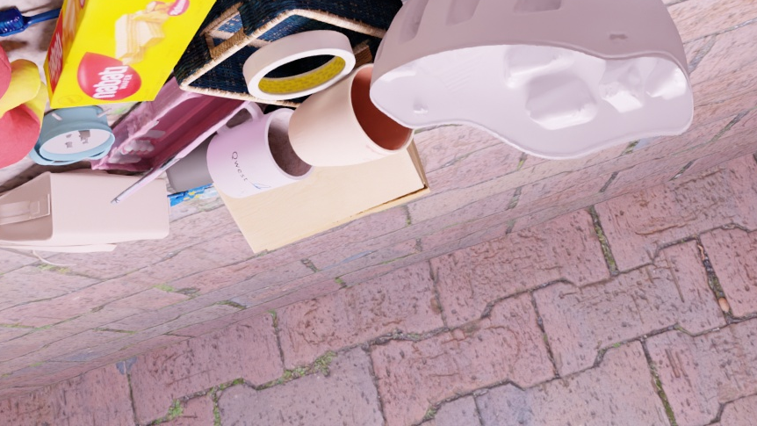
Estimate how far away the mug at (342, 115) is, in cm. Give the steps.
Endpoints: (288, 126), (412, 132)
True size: about 11.8 cm
Size in the image = sqrt((412 - 288)^2 + (132 - 126)^2) = 124 px
Focal length: about 810 px
Depth = focal length * true size / size in the image = 810 * 11.8 / 124 = 77.1 cm
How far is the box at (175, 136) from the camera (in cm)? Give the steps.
Endpoints: (115, 203), (244, 100)
True size: about 18.0 cm
Size in the image = sqrt((244 - 115)^2 + (203 - 100)^2) = 165 px
Depth = focal length * true size / size in the image = 810 * 18.0 / 165 = 88.4 cm
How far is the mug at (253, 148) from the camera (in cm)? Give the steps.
Endpoints: (209, 174), (291, 146)
True size: about 9.8 cm
Size in the image = sqrt((291 - 209)^2 + (174 - 146)^2) = 87 px
Depth = focal length * true size / size in the image = 810 * 9.8 / 87 = 91.2 cm
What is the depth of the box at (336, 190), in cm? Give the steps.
Endpoints: (235, 225), (424, 174)
True size: about 26.3 cm
Size in the image = sqrt((424 - 235)^2 + (225 - 174)^2) = 196 px
Depth = focal length * true size / size in the image = 810 * 26.3 / 196 = 108.7 cm
